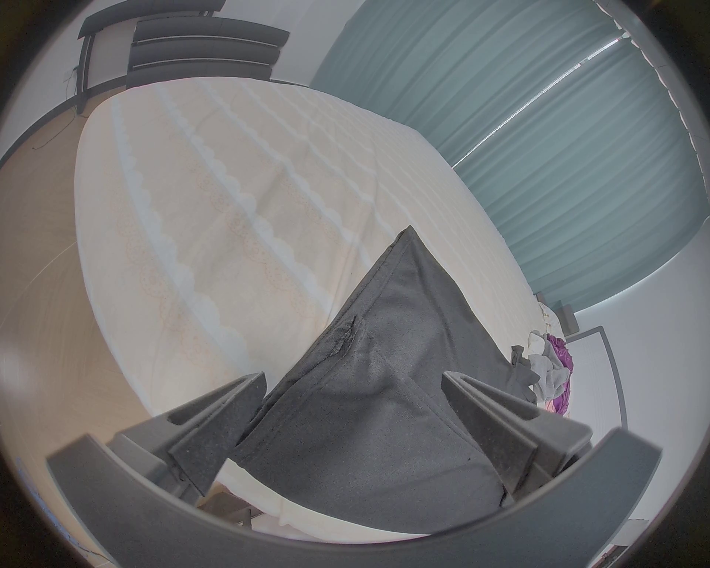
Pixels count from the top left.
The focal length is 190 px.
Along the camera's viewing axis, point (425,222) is 34.1 cm out.
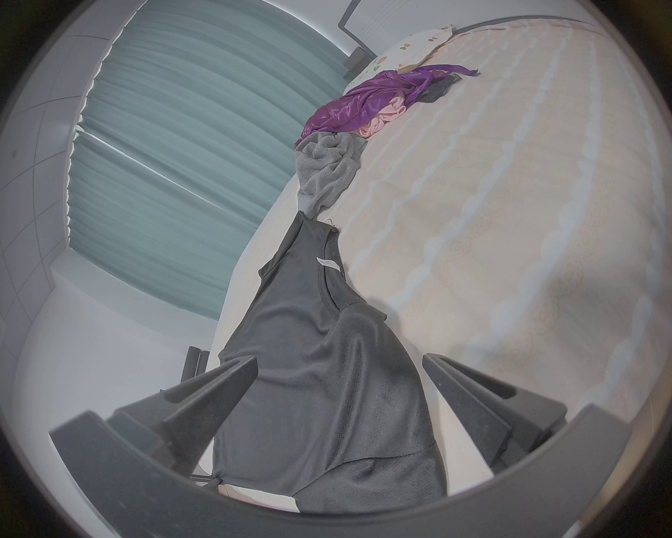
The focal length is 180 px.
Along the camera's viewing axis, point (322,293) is 23.8 cm out.
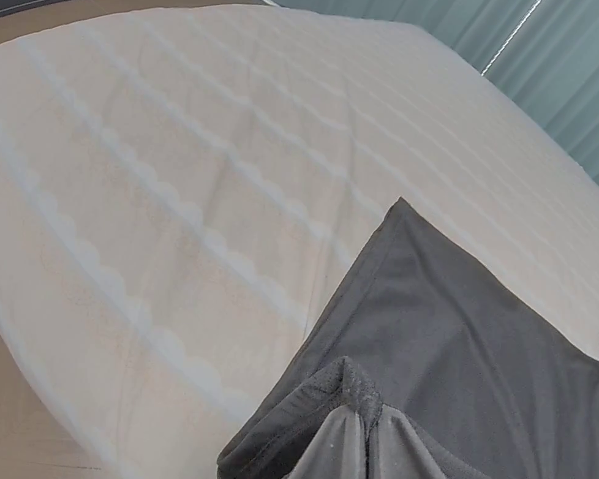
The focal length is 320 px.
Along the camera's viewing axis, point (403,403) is 20.6 cm out.
